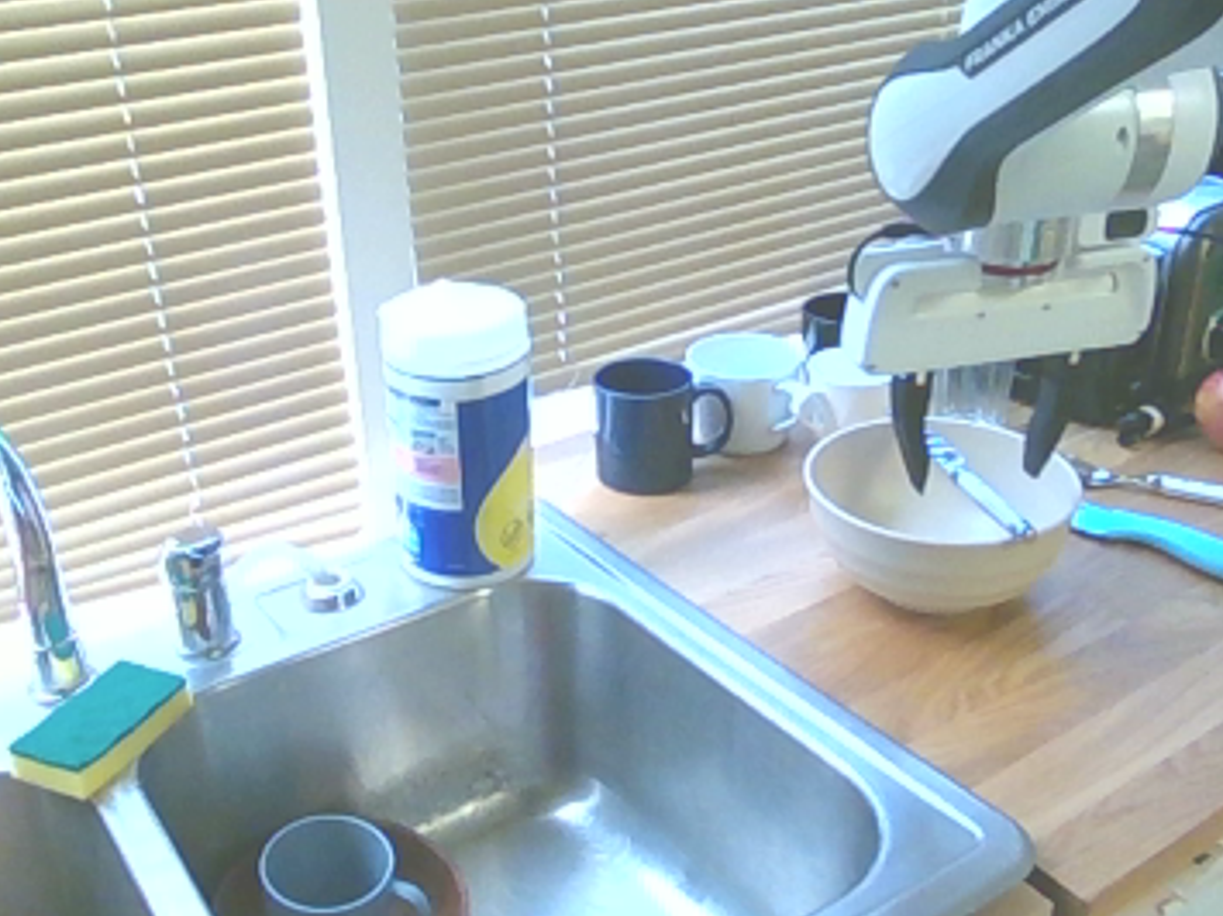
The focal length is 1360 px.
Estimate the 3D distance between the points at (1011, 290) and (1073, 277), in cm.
4.1
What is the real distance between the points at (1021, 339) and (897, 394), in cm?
8.3
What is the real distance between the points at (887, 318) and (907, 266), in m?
0.034
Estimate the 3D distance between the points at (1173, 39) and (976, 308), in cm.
32.1
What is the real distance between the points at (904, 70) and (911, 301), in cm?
18.8
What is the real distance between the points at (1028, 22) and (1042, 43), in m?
0.012
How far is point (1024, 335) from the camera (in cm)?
85.6
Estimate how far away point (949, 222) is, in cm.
68.6
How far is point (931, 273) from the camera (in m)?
0.823
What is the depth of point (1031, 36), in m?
0.594
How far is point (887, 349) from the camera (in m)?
0.842
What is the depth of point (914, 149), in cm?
67.6
